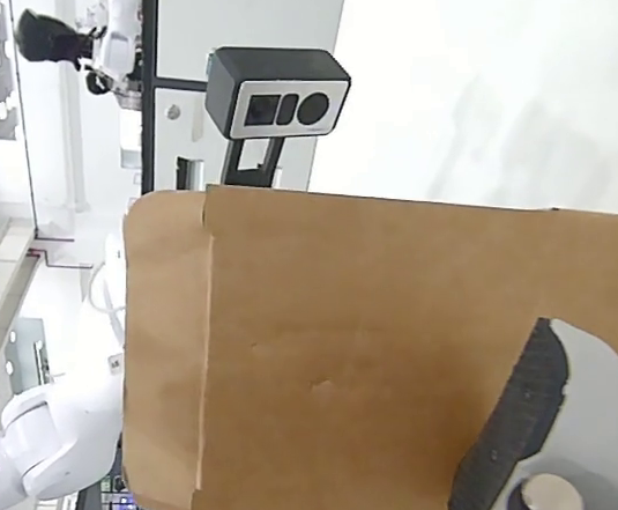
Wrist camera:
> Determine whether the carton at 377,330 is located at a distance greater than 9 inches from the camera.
no
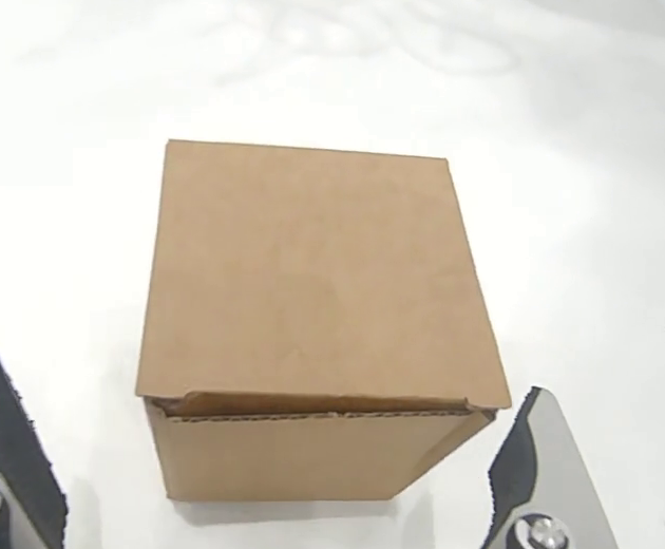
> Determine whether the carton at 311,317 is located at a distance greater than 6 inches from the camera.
no
